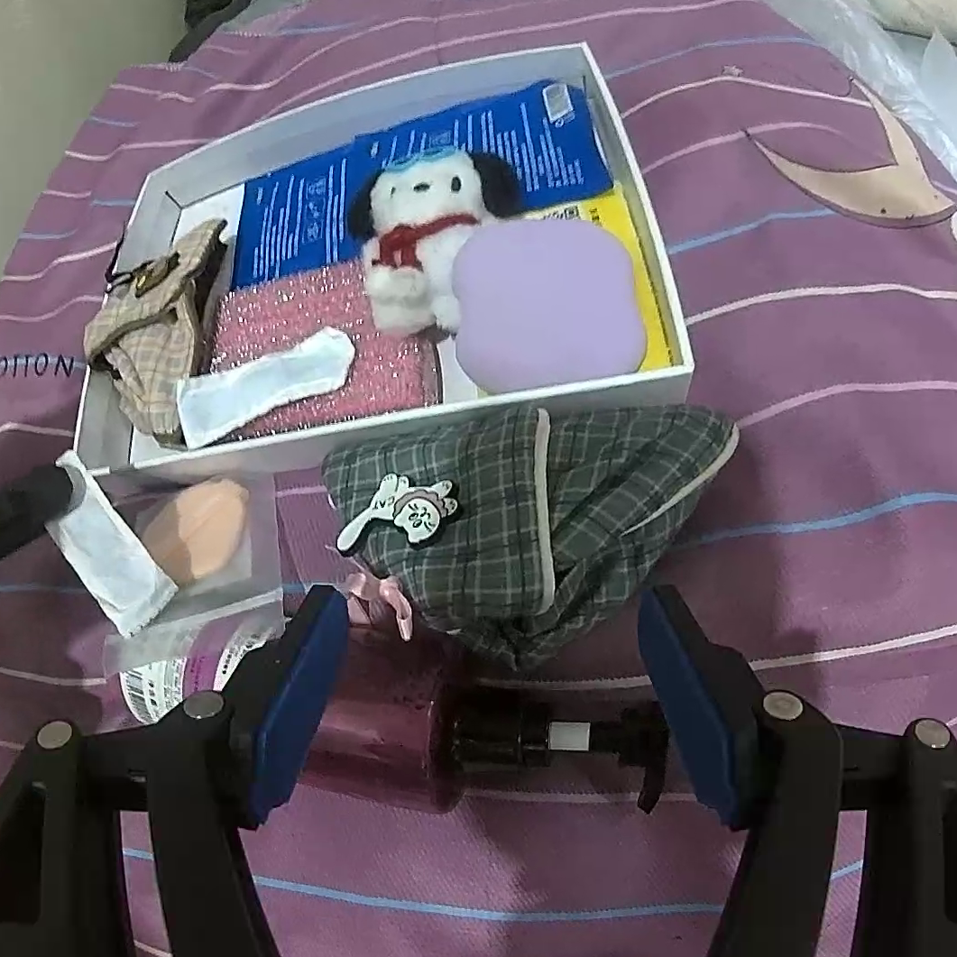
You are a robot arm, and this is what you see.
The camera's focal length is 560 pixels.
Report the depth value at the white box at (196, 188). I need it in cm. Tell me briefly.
Close to 27.6 cm.
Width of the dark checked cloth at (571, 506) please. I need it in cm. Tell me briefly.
6.5 cm or so.
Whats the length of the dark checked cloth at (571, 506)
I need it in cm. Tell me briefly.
About 9.1 cm, I think.
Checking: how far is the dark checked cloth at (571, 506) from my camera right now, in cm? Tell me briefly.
13.6 cm, roughly.
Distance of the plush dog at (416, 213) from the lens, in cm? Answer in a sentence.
It's about 18.4 cm away.
